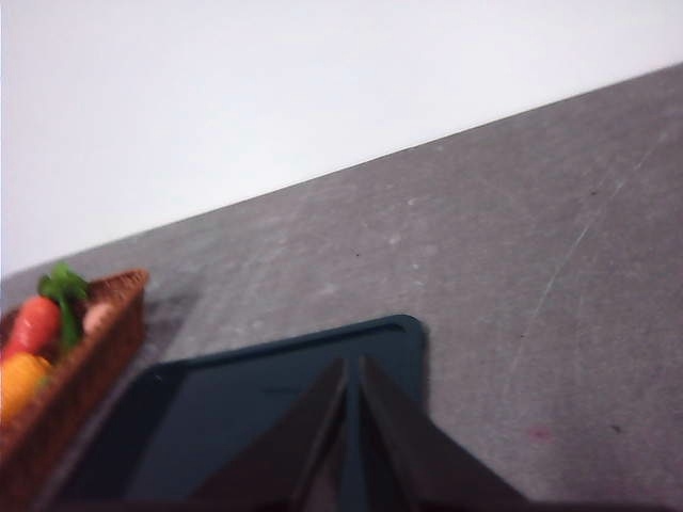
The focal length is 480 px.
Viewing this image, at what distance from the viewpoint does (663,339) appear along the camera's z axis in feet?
0.899

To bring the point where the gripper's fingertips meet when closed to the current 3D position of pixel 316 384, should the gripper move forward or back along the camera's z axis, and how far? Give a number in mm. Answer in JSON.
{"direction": "back", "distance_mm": 21}

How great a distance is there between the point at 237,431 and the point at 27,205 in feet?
2.520

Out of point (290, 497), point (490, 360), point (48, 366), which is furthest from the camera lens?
point (48, 366)

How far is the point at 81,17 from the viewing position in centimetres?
69.6

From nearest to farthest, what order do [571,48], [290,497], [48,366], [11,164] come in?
[290,497], [48,366], [571,48], [11,164]

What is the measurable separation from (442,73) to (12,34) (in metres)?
0.644

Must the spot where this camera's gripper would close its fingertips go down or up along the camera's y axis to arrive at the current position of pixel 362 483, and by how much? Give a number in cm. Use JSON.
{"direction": "down", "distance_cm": 9.5}

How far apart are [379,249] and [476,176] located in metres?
0.157

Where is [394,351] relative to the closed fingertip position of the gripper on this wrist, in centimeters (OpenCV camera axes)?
(3.1, 4.0, 22.1)

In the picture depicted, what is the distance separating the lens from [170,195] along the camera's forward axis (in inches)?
32.43

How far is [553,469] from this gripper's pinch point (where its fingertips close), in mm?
165

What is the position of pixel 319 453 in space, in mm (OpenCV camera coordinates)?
(-5, 32, 77)

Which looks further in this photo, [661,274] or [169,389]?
[169,389]

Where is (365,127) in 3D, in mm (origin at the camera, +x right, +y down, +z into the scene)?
(23, -191, 722)

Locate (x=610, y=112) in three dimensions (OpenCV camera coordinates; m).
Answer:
(0.308, -0.168, 0.571)

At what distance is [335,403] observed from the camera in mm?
93

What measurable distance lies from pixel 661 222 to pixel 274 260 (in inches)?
14.95

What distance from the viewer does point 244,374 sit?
1.274 ft

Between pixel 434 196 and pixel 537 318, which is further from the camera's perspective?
pixel 434 196

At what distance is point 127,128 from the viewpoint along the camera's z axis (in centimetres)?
77.3

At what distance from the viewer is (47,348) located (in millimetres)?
500

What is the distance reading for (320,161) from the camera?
75.8 centimetres

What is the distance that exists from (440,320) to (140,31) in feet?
2.038

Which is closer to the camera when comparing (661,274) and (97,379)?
(661,274)

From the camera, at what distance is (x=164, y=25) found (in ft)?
2.252

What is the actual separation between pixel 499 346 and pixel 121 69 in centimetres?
69.2
